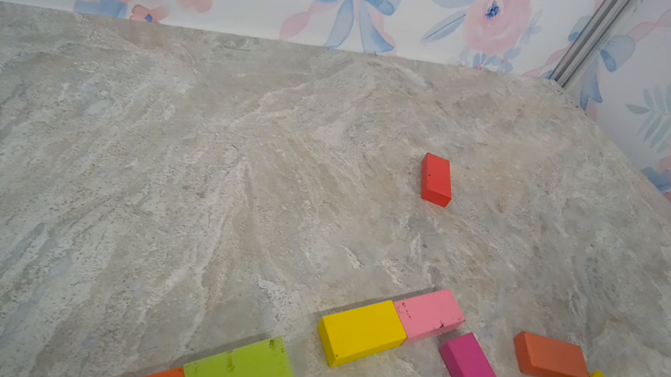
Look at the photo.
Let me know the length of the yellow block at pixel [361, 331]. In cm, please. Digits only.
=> 5.9
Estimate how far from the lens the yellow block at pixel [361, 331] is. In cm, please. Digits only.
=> 27.3
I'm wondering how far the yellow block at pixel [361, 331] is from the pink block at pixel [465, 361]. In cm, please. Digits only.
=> 8.3
